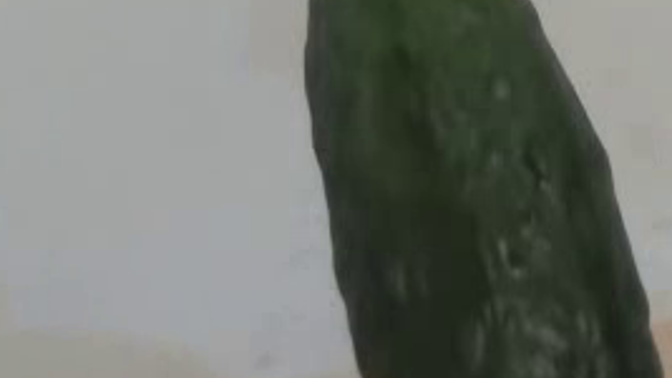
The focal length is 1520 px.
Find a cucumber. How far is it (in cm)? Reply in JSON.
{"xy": [492, 288], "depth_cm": 15.5}
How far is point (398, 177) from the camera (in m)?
0.164
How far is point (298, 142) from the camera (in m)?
0.488
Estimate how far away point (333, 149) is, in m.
0.175
